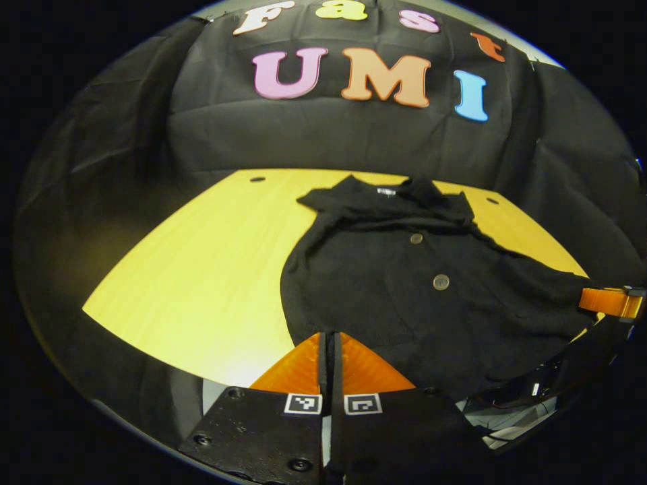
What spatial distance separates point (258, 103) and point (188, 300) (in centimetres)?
80.1

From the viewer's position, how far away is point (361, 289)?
0.26 metres

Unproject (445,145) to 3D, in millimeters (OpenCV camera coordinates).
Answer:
(483, -445, 675)

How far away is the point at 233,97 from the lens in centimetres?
60.1

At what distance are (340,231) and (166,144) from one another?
94.9cm

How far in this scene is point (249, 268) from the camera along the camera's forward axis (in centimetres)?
28.2

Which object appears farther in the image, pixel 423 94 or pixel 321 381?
pixel 423 94

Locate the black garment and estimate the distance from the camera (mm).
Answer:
[414, 283], 261 mm

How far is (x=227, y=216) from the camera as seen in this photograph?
1.371ft

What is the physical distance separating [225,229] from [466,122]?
3.143ft

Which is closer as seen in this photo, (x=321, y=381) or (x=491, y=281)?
(x=321, y=381)

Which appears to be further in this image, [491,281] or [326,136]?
[326,136]

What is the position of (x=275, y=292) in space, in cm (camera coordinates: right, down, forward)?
(-5.8, 6.7, 24.6)

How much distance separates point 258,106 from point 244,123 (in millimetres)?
96

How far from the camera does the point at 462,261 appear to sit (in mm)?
297

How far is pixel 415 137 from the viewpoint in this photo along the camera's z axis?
679 mm

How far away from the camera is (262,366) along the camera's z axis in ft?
0.52

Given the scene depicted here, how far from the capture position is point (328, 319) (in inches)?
8.41
